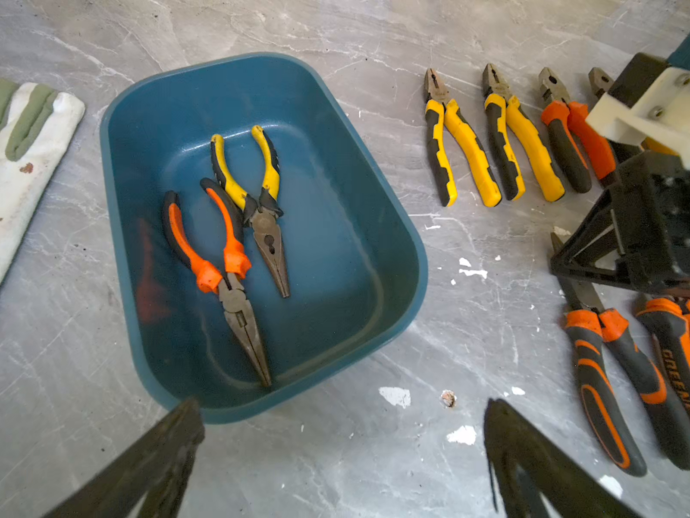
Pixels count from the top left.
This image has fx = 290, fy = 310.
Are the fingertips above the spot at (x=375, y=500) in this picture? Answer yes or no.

yes

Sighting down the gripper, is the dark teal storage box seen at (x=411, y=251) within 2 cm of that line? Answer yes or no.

no

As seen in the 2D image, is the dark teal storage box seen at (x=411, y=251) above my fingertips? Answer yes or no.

yes

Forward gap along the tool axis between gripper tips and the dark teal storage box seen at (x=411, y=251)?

~0.098 m

